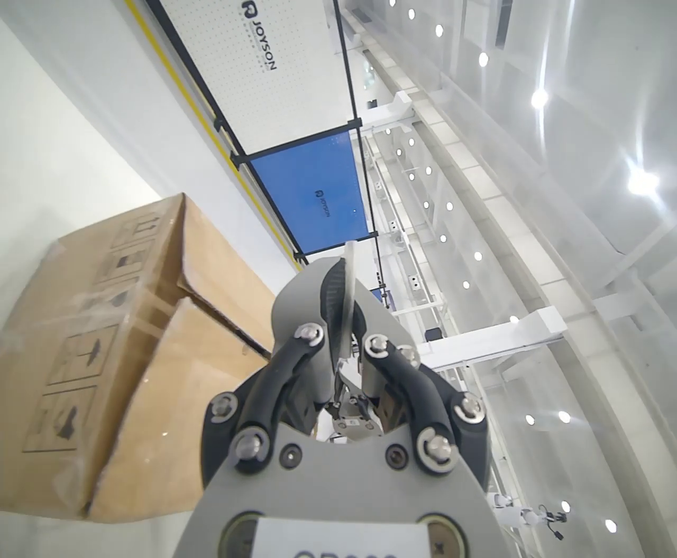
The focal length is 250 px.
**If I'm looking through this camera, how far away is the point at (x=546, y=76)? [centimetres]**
Around 430.5 centimetres.

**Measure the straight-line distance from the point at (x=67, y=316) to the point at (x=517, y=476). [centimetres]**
Around 823.3 centimetres.

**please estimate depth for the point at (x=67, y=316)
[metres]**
Around 0.169 metres.

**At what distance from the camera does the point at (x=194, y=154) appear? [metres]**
Around 1.626 metres.

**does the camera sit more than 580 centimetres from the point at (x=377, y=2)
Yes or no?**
Yes.

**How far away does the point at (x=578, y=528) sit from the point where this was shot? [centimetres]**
Around 456.4 centimetres.

